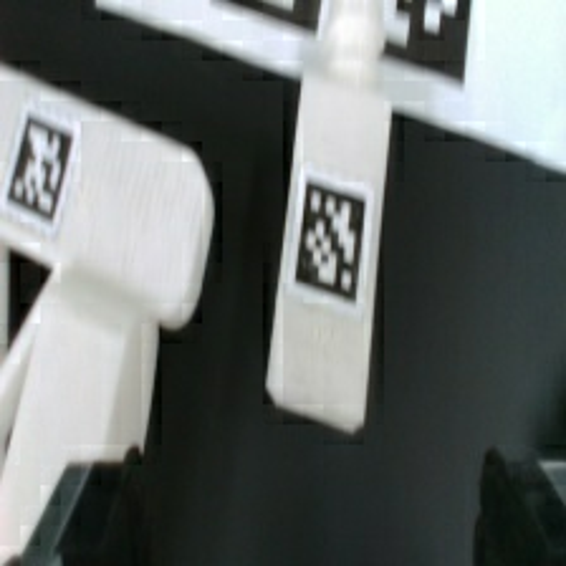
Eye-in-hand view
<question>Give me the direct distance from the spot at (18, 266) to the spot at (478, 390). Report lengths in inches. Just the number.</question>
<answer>7.2</answer>
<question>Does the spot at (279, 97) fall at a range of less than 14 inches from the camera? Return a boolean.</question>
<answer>True</answer>
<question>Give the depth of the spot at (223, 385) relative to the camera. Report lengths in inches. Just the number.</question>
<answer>6.1</answer>
